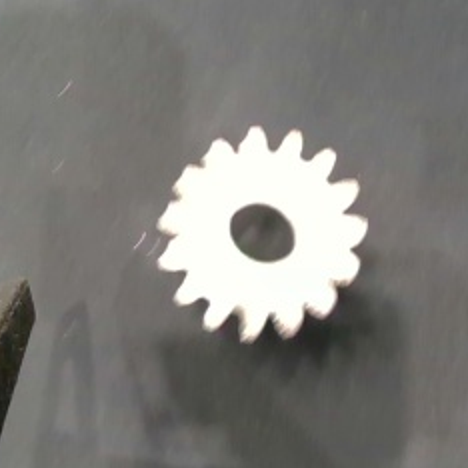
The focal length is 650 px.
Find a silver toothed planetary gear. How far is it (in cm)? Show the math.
Pixel: (249, 179)
Opposite edges: (205, 315), (321, 150)
Size in pixels = √((321 − 205)² + (315 − 150)²) = 202 px
Real size ≈ 4.3 cm
Depth = focal length × real size / size in pixels = 650 × 4.3 / 202 = 13.8 cm
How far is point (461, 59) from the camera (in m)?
0.162
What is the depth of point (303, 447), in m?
0.161
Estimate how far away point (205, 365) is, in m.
0.162
